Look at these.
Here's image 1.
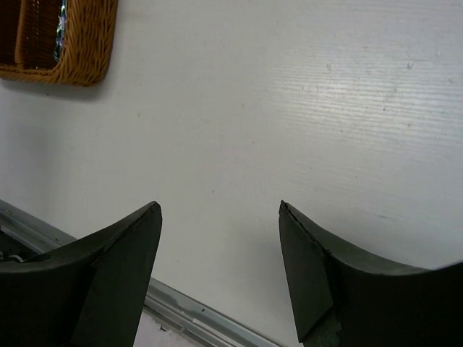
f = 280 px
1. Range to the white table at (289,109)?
277 mm
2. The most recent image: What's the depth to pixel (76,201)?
427 mm
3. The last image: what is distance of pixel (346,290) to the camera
64 mm
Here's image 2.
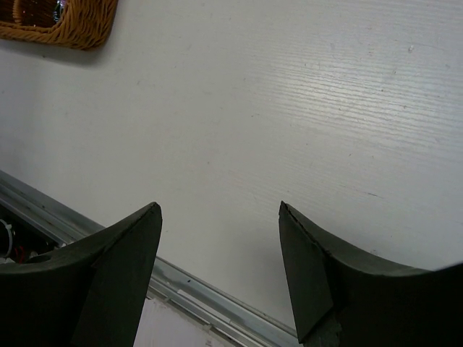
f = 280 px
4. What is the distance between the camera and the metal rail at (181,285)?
344 mm
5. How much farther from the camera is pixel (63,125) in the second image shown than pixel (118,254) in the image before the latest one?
328 mm
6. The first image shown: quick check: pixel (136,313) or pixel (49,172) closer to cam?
Pixel (136,313)
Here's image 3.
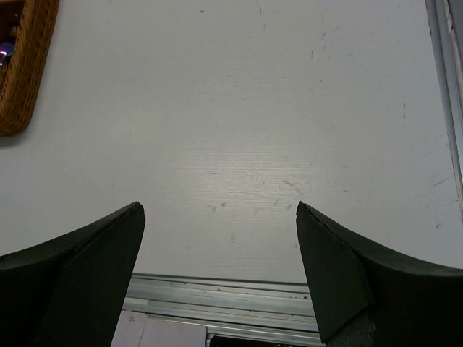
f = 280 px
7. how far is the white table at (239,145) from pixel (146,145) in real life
159 mm
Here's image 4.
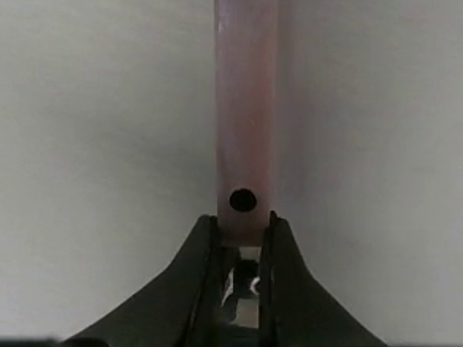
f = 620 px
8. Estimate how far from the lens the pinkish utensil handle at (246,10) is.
115 mm
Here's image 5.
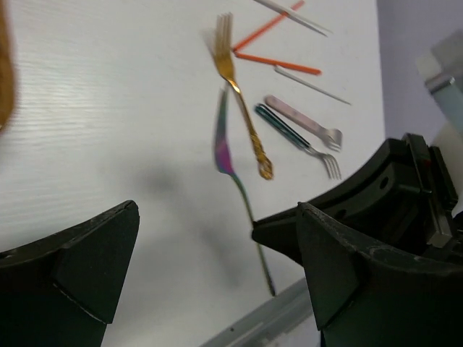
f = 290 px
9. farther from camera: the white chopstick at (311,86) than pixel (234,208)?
Yes
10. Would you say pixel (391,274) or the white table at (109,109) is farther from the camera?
The white table at (109,109)
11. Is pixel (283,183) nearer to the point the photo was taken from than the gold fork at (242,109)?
No
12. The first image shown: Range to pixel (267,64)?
285 mm
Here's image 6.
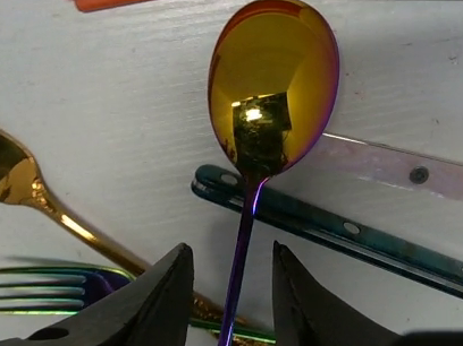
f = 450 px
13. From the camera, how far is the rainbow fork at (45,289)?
183 mm
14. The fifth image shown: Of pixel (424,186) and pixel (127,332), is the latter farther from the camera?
Yes
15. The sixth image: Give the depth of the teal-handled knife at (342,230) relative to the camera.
153 mm
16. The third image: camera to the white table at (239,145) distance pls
454 mm
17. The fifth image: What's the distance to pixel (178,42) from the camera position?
285 mm
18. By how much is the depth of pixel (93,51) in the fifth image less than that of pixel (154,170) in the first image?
125 mm
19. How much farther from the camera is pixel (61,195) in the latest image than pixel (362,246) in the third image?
82 mm
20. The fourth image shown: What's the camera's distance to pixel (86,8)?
134 mm
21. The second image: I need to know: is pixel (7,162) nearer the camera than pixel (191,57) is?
No
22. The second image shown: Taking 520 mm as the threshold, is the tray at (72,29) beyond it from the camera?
No
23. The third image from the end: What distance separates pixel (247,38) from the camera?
117 mm
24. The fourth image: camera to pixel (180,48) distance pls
136 mm
